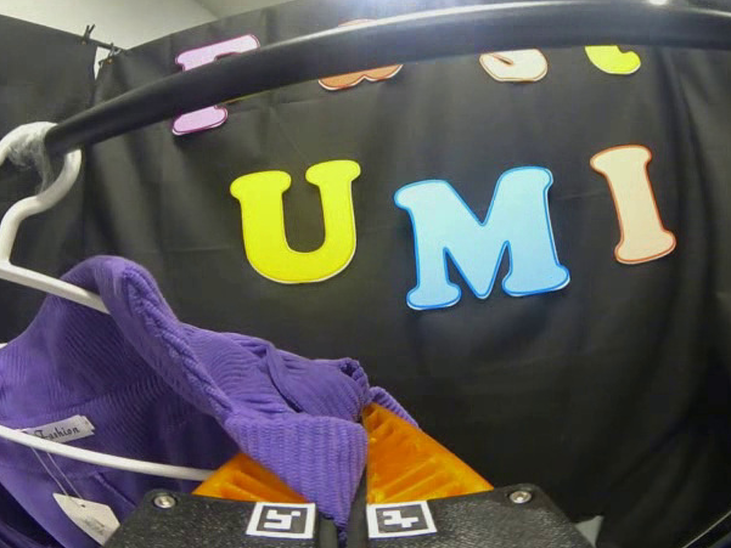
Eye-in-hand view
Any idea how far the spot at 245,209 is from the spot at 420,447, in inches?

35.8

Any idea how far the spot at 153,159 is from the spot at 254,435, in inches?

43.5

Any idea how far the spot at 541,108 is from the spot at 519,156, in inches?

6.4

What distance is the spot at 519,156 from the camera at, in inches?

31.7

How far away from the viewer does the spot at 457,246 sit, in inches?

32.4

Which is nearer to the camera, would you say: the spot at 245,209 or the spot at 420,447?

spot at 420,447

